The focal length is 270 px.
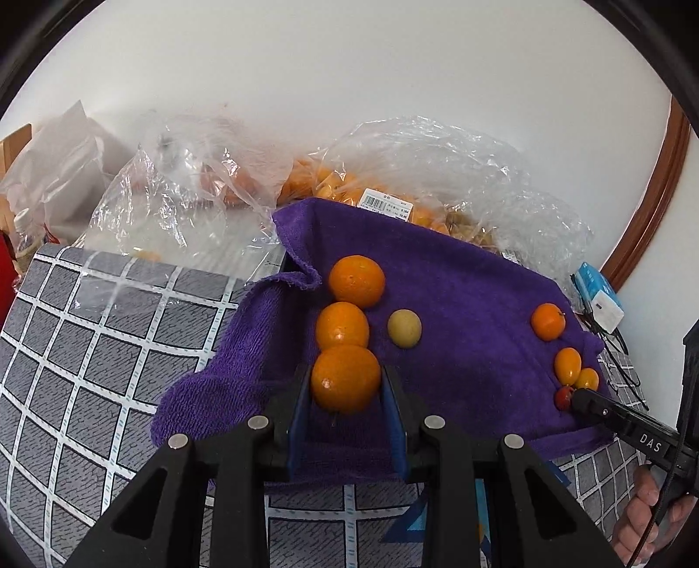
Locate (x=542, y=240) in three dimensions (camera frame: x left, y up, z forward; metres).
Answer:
(-0.313, 0.101, 0.337)

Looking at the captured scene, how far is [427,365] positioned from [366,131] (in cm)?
26.4

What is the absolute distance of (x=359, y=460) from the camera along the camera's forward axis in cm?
9.3

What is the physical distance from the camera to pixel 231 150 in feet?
0.700

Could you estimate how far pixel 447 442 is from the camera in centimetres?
6.6

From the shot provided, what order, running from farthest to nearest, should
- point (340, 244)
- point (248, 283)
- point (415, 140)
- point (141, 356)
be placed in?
point (415, 140) → point (340, 244) → point (248, 283) → point (141, 356)

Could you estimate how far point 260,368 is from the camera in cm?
10.7

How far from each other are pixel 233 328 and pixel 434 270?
7.88 inches

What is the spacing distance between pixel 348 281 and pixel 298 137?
27.0cm

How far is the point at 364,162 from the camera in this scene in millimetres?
288

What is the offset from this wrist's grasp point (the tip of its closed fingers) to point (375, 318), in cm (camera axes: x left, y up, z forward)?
(-2.1, 2.4, 6.2)

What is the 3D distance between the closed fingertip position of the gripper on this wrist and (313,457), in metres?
0.050

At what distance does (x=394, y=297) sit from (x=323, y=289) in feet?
0.196

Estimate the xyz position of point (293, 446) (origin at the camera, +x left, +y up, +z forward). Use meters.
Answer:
(0.015, -0.042, 0.071)

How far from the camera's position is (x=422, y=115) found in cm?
29.5

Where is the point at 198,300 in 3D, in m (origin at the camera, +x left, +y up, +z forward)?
(0.097, 0.002, 0.160)

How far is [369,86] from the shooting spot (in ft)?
0.888

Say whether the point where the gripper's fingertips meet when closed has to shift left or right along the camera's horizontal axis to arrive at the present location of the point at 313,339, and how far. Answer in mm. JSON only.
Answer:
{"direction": "left", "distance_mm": 20}

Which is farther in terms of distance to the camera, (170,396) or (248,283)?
(248,283)

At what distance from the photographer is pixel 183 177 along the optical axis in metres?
0.185

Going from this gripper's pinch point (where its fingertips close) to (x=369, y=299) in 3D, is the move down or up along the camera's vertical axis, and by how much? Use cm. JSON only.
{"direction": "up", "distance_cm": 3.7}

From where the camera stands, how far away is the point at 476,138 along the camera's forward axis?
0.251m

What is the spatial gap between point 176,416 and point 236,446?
3.4 cm

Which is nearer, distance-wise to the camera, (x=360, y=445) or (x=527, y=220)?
(x=360, y=445)

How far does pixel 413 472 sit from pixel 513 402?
157mm

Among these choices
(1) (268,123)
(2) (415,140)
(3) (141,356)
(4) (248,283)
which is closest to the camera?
(3) (141,356)

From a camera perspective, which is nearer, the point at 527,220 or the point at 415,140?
the point at 415,140
